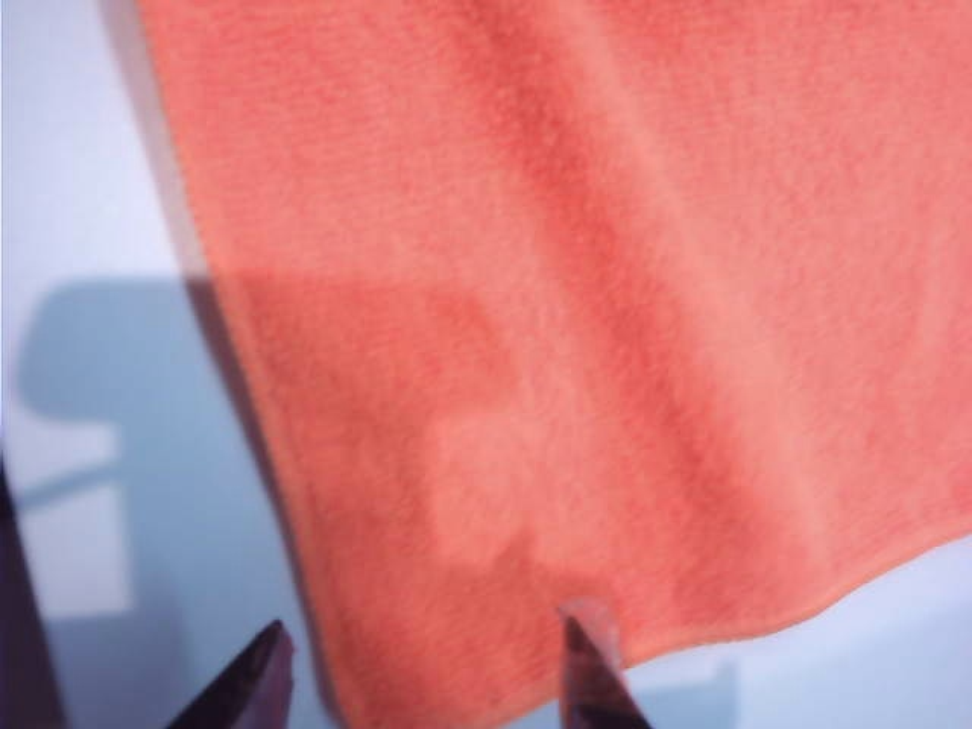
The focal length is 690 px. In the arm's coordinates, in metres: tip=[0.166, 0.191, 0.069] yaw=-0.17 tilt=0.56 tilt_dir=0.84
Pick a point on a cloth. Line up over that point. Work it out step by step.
Cloth: pixel (596, 292)
Going straight down, the gripper lands at: (385, 539)
Error right in the picture ~ 0.040 m
Error up in the picture ~ 0.049 m
Picture right, in the arm's axes = (cos(yaw), sin(yaw)) = (cos(-0.17), sin(-0.17)) = (0.986, -0.169)
Picture up, in the arm's axes = (-sin(yaw), cos(yaw)) = (0.169, 0.986)
Move = error right * picture right + error up * picture up = 0.040 * (0.986, -0.169) + 0.049 * (0.169, 0.986) = (0.048, 0.042) m
Goal = tip + move = (0.166, 0.191) + (0.048, 0.042) = (0.214, 0.233) m
Length of the move = sqrt(0.048**2 + 0.042**2) = 0.064 m
Lined up before the move (within 0.02 m)? 0.064 >= 0.02, so no
